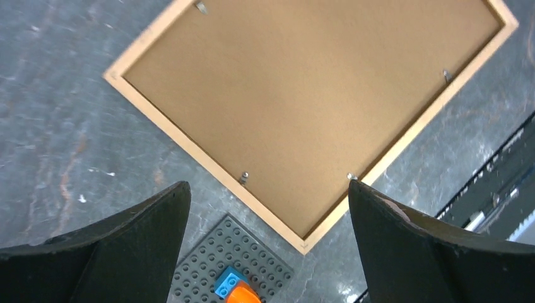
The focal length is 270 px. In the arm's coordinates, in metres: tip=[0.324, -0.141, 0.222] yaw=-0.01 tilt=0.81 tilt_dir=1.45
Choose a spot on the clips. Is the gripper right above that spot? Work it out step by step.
Clips: at (243, 176)
Spot straight below the gripper: (252, 154)
Offset right in the picture ≈ -0.011 m
Offset up in the picture ≈ -0.029 m
Picture right, in the arm's axes = (cos(yaw), sin(yaw)) = (cos(-0.01), sin(-0.01)) = (1.000, -0.010)
Picture up, in the arm's axes = (-sin(yaw), cos(yaw)) = (0.010, 1.000)
Move = offset right · picture right + offset up · picture up = -0.011 · (1.000, -0.010) + (-0.029) · (0.010, 1.000) = (-0.011, -0.029) m
Goal = tip + move = (0.324, -0.141) + (-0.011, -0.029) = (0.313, -0.170) m
Distance to move = √((-0.011)² + (-0.029)²) = 0.031 m
Lined up (within 0.02 m)? 0.031 ≥ 0.02, so no
